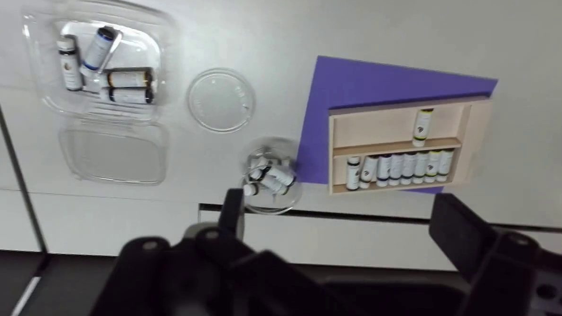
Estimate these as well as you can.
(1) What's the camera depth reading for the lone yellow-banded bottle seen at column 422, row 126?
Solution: 63.5 cm
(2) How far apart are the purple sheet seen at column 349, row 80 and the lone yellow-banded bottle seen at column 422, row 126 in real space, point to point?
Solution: 16.1 cm
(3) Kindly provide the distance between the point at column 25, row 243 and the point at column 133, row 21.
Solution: 56.4 cm
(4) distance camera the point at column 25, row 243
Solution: 74.8 cm
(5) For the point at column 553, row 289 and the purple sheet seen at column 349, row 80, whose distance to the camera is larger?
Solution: The purple sheet seen at column 349, row 80
